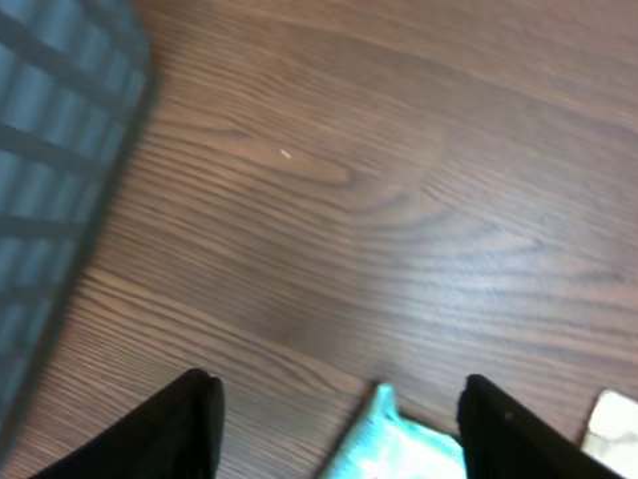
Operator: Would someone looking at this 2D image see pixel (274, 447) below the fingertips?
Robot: yes
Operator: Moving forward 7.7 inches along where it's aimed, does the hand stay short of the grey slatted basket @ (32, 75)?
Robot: no
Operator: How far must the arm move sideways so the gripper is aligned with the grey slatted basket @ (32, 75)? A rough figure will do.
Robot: left 0.14 metres
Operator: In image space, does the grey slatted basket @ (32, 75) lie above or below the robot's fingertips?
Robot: above
